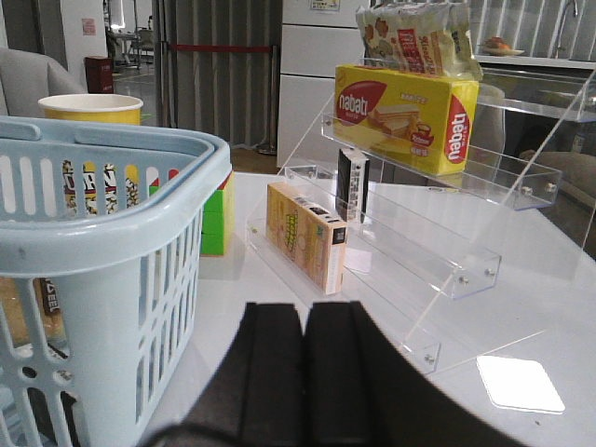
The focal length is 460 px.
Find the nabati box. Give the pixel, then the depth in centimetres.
<405, 103>, 47.5 centimetres

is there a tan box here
yep

